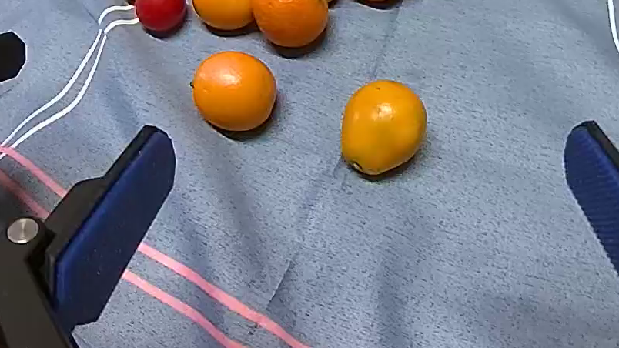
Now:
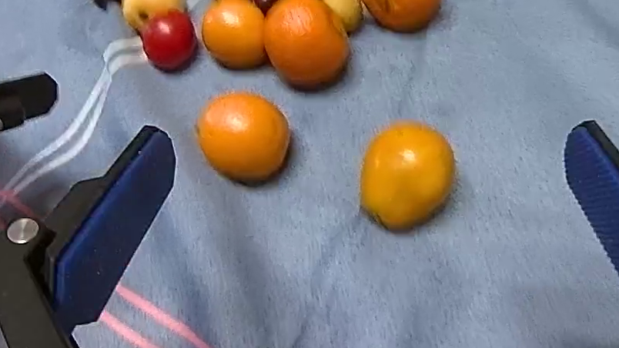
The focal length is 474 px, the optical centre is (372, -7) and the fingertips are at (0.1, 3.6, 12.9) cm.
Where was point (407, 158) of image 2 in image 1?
[384, 111]
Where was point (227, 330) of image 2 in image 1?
[224, 265]
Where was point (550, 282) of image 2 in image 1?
[512, 228]
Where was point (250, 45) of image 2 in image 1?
[239, 11]
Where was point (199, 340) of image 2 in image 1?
[197, 276]
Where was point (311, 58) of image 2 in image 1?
[296, 24]
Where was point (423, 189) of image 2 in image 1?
[399, 140]
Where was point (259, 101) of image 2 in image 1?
[248, 58]
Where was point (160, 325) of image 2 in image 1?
[158, 265]
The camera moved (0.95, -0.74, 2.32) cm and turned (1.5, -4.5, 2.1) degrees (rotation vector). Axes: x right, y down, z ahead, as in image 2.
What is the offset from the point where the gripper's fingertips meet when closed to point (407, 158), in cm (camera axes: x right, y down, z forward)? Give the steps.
Same point in image 1: (384, 111)
Lens distortion: too large to triangulate
Depth by eye ≈ 16.2 cm
Right of the camera ≈ 1.3 cm
Down from the camera ≈ 5.9 cm
Offset = (right, down, depth) - fingertips = (1.3, 5.9, 16.2) - (0.1, 3.6, 12.9) = (1.2, 2.3, 3.3) cm
Between the fingers? no
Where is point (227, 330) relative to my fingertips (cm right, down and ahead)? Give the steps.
Same point in image 1: (224, 265)
Lens distortion: too large to triangulate
Depth by eye ≈ 12.8 cm
Right of the camera ≈ -5.0 cm
Down from the camera ≈ 11.7 cm
Offset = (right, down, depth) - fingertips = (-5.0, 11.7, 12.8) - (0.1, 3.6, 12.9) = (-5.1, 8.1, -0.1) cm
Between the fingers? no
